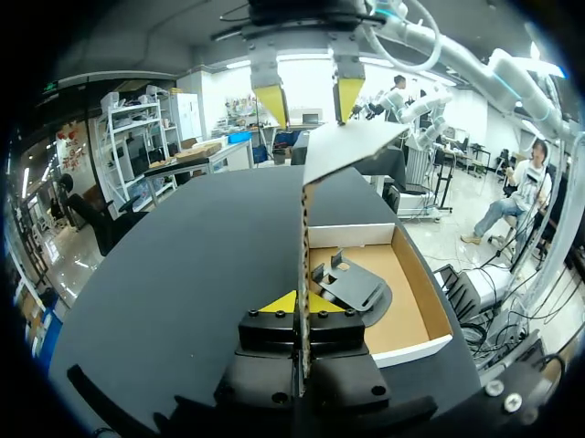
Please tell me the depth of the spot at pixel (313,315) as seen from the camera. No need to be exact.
8 cm

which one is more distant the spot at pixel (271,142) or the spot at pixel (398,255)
the spot at pixel (271,142)

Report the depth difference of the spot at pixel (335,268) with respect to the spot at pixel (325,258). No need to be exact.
-4 cm

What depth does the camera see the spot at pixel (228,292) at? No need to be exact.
24 cm

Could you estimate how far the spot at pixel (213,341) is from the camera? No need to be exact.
18 cm

